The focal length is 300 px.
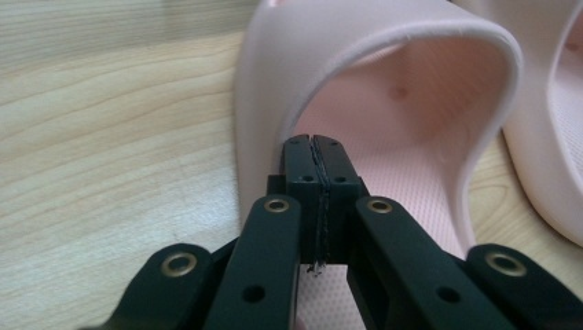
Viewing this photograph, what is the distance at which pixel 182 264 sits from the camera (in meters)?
0.061

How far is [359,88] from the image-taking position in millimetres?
178

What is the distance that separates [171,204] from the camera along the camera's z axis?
0.428 ft

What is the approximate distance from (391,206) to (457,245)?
9.6 cm

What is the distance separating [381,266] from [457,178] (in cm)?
11.9

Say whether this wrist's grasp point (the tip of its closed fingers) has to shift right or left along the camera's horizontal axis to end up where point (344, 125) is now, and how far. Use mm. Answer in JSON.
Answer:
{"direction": "right", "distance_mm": 20}

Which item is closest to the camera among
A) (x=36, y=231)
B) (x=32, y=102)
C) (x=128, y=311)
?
(x=128, y=311)

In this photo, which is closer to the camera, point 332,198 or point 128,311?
point 128,311

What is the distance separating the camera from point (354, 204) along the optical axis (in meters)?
0.083

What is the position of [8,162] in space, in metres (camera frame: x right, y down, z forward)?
(-0.117, -0.001, 0.123)

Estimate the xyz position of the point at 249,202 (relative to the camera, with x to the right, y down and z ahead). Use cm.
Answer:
(-1.8, 1.6, 12.8)

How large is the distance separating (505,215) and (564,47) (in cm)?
16.5

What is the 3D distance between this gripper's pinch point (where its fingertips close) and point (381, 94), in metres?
0.089

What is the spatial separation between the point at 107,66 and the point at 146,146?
2.04 inches

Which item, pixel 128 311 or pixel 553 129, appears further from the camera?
pixel 553 129

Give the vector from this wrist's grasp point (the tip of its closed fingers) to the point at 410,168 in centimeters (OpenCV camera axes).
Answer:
(5.5, 0.0, 5.2)

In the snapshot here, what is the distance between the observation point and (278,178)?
0.096 m

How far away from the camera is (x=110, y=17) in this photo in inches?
6.59

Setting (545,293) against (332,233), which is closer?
(545,293)

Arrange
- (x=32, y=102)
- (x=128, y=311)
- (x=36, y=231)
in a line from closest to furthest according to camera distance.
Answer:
1. (x=128, y=311)
2. (x=36, y=231)
3. (x=32, y=102)

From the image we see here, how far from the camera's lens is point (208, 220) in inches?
5.16

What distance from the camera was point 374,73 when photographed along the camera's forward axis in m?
0.176

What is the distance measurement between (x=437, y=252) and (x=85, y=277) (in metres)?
0.121

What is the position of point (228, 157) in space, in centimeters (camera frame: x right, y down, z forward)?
(-3.1, -0.4, 14.7)

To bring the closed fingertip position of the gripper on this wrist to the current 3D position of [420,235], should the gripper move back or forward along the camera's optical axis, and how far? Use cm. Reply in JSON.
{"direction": "back", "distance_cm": 4.5}

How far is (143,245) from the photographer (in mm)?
121

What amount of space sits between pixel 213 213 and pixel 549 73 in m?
0.210
